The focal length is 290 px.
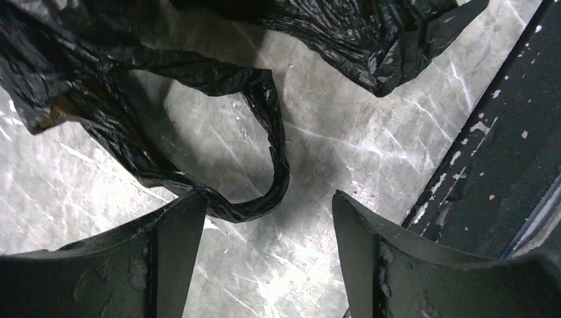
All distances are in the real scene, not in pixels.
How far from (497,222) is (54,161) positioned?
286mm

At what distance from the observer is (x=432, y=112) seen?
0.170m

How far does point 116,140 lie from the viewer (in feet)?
0.486

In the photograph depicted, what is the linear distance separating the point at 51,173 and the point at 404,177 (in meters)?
0.228

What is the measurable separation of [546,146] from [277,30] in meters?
0.173

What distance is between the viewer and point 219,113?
176mm

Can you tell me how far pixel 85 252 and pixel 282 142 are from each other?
117 mm

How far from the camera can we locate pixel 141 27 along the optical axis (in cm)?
17.2

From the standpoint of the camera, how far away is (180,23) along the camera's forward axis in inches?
6.70

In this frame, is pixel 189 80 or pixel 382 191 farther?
pixel 382 191

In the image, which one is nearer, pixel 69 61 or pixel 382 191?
pixel 69 61

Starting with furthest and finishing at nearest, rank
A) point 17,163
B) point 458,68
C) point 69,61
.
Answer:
point 17,163 → point 458,68 → point 69,61

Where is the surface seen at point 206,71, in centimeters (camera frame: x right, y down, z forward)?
(-3.8, -4.6, 14.5)

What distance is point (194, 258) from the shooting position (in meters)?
0.130

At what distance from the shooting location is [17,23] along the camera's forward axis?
12.9cm

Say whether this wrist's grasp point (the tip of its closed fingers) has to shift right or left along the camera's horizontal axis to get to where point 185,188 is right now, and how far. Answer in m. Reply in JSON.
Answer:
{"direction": "left", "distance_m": 0.046}

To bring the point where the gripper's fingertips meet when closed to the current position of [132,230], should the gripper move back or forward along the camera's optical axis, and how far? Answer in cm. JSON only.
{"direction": "back", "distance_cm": 6.1}

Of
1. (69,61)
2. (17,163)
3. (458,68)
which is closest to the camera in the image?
(69,61)

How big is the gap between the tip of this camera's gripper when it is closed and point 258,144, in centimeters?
4.0

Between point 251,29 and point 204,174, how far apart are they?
93mm

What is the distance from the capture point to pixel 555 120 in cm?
16.6

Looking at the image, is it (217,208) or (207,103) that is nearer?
(217,208)

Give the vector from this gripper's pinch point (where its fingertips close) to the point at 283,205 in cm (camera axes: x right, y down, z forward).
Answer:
(0.8, 1.1, 3.3)

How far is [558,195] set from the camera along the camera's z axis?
0.169 m

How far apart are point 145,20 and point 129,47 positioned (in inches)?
1.68

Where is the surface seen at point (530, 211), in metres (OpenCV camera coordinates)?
(0.154, 0.031, 0.173)

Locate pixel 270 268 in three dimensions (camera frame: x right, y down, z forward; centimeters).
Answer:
(-0.6, 7.1, 18.8)
